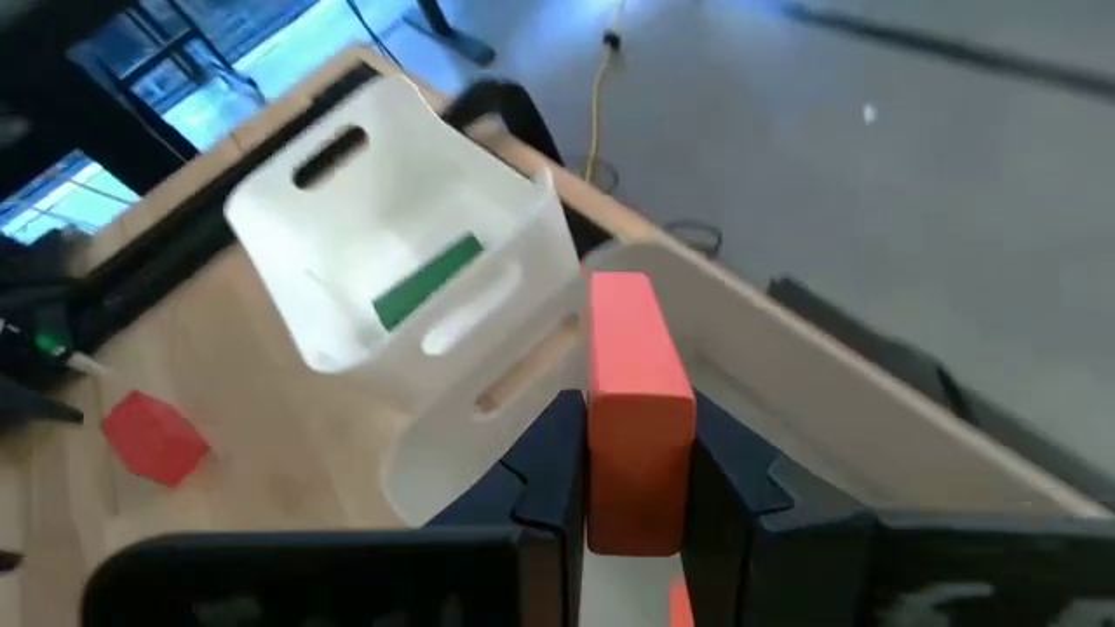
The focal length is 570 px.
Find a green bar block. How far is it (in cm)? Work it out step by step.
Pixel: (415, 286)
Opposite edges: (380, 317), (474, 237)
Size in pixels = √((474 - 380)² + (317 - 237)²) = 123 px
Real size ≈ 7.6 cm
Depth = focal length × real size / size in pixels = 570 × 7.6 / 123 = 35.2 cm
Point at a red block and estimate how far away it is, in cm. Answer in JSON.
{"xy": [152, 436], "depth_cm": 33.1}
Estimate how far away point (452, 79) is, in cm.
228.0
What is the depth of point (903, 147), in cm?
132.9
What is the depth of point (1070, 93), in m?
1.262
